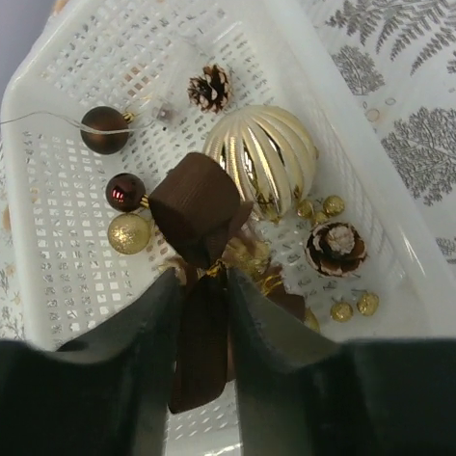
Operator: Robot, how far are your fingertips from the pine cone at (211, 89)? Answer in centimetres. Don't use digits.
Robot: twenty centimetres
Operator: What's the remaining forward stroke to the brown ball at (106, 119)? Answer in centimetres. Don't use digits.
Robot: twenty-three centimetres
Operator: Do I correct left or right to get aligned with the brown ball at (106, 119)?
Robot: left
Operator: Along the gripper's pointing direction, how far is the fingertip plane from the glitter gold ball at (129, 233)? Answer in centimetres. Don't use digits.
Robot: thirteen centimetres
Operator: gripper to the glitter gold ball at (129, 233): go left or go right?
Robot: left
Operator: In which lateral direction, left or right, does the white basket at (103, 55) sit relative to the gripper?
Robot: left
